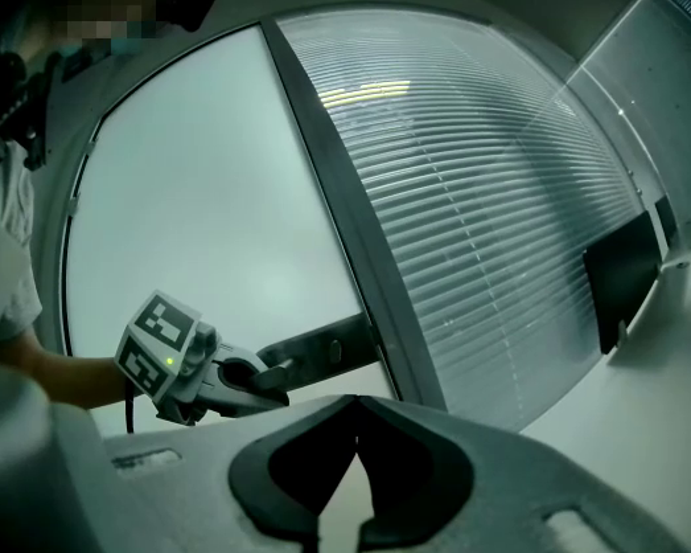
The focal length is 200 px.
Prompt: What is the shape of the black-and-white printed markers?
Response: Square

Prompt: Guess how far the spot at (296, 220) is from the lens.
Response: 32.1 cm

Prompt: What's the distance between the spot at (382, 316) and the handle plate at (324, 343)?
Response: 9.7 cm

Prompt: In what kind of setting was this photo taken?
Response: Indoors, beside a door and window blinds

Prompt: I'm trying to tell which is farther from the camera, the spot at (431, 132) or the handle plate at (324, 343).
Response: the spot at (431, 132)

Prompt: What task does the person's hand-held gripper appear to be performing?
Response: Operating a door handle

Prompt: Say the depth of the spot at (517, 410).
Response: 24.2 cm

